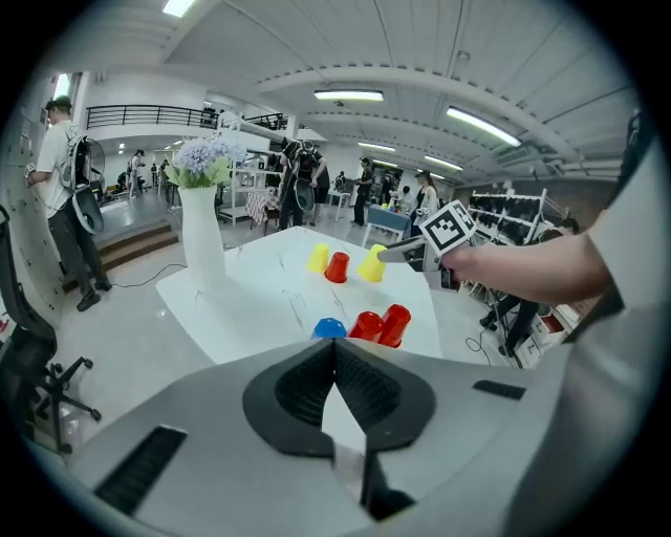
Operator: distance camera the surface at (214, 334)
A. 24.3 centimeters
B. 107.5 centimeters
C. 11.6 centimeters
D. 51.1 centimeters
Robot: A. 24.3 centimeters
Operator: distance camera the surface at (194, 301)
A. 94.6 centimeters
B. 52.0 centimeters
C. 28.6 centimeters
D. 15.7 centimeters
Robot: C. 28.6 centimeters
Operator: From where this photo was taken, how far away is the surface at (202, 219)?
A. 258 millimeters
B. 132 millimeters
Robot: A. 258 millimeters
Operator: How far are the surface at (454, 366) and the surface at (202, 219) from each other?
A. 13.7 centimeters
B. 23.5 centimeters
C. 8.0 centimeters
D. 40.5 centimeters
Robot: D. 40.5 centimeters
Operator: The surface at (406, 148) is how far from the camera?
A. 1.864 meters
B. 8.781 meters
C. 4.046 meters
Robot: C. 4.046 meters
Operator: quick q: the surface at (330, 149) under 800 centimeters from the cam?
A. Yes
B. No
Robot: A. Yes
